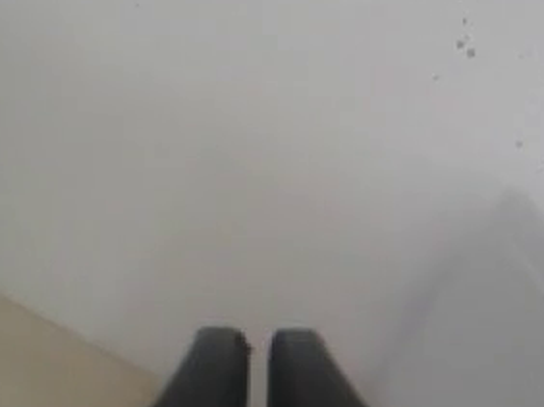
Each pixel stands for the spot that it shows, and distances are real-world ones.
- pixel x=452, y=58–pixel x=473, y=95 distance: 2.9 centimetres
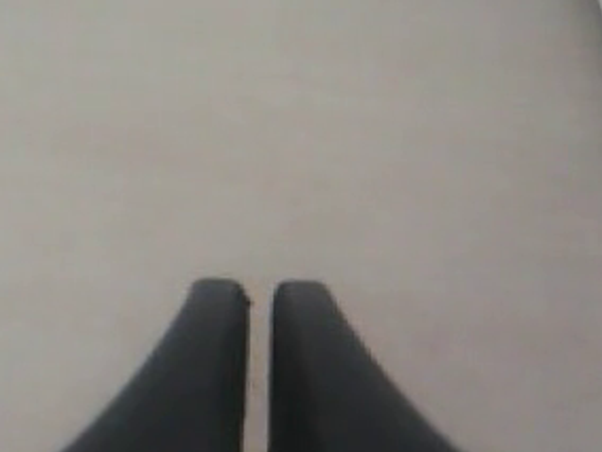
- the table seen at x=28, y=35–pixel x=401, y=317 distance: 23.3 centimetres
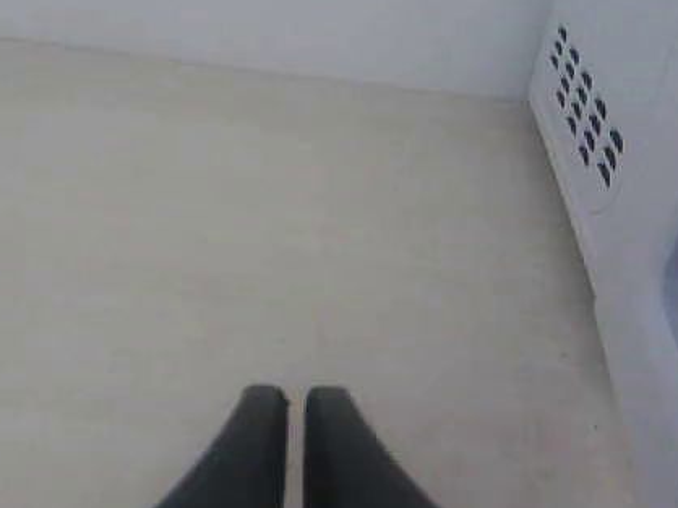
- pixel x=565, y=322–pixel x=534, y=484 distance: 12.1 centimetres
